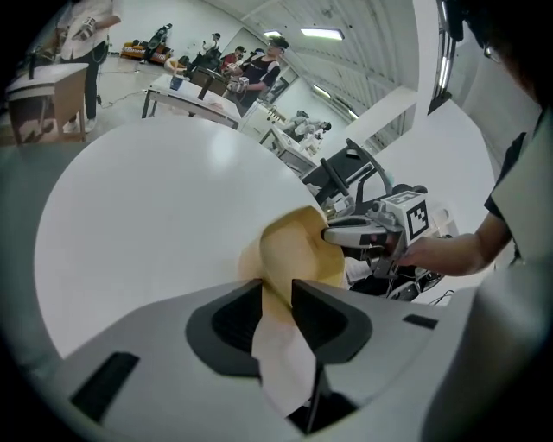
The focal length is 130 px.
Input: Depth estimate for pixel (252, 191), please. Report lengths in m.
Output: It's about 0.22 meters away.
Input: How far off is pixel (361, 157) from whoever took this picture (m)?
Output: It's about 1.02 meters away.
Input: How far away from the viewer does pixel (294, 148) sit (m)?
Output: The depth is 1.38 meters.
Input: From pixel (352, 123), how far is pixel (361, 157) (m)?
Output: Around 0.85 meters, point to point.
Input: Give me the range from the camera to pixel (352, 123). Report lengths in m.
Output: 1.39 meters from the camera.
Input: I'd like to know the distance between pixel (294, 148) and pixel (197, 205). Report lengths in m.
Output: Looks like 1.50 meters.
